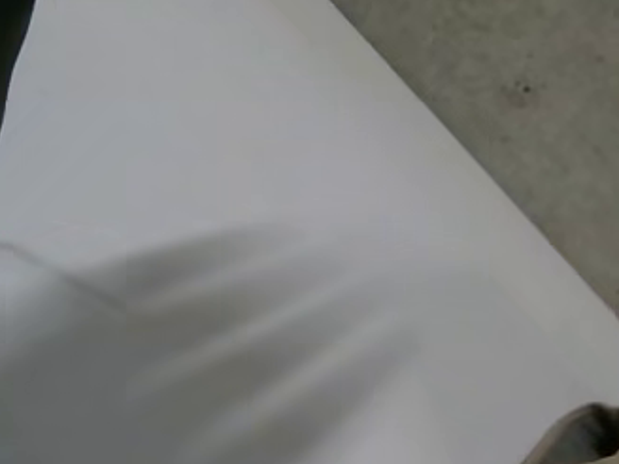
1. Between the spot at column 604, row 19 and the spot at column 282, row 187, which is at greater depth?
the spot at column 604, row 19
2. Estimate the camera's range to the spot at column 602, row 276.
~64.1 centimeters
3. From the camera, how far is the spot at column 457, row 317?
~40.3 centimeters
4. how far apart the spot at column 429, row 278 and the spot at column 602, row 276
~29.8 centimeters
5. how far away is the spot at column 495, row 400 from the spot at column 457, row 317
~5.4 centimeters
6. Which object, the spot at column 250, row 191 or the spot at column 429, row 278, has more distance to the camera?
the spot at column 429, row 278
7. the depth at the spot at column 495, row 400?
~36.6 centimeters
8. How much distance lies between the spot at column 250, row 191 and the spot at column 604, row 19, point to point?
~41.5 centimeters
